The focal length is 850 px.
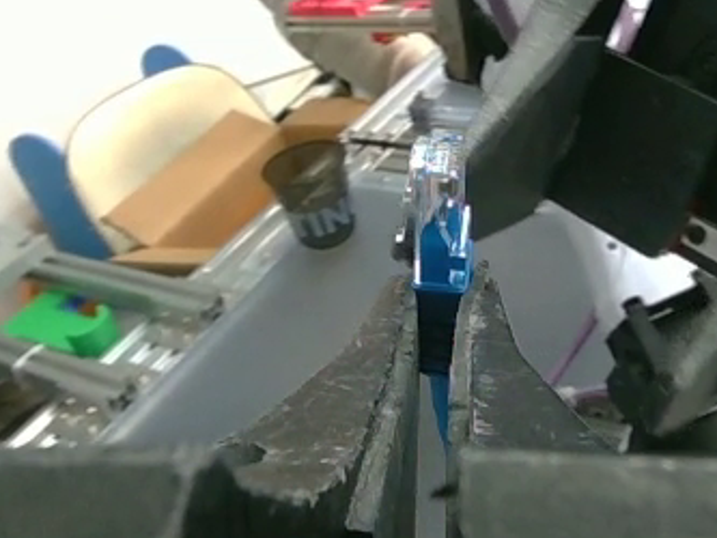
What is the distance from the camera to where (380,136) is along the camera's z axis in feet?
3.502

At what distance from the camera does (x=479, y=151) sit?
0.636 ft

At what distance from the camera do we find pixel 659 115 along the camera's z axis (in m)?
0.216

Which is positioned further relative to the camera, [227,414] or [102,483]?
[227,414]

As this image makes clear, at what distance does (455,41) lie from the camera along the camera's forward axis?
1.939 feet

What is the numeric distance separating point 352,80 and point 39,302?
30.61 inches

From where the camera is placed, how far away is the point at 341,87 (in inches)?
61.21

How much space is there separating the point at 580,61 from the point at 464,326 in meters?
0.118

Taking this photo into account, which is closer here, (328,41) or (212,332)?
(212,332)

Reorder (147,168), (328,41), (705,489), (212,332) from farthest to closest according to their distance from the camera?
(328,41), (147,168), (212,332), (705,489)

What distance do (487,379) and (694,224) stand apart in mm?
155

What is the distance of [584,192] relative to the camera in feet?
0.777

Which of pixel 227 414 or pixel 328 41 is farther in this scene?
pixel 328 41

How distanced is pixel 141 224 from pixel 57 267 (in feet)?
1.109

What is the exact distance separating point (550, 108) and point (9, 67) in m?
2.202

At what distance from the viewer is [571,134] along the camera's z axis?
0.229 metres

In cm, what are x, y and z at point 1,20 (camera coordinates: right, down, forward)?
(-86.6, -61.0, 213.7)

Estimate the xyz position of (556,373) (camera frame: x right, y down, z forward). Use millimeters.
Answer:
(157, 82, 666)

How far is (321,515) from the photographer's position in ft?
0.156

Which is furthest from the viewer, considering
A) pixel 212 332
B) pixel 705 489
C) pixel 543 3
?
pixel 212 332

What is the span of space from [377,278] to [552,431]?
0.756 meters

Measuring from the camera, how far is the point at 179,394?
784 mm

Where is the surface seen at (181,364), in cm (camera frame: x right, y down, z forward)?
(-15.7, 8.5, 80.9)
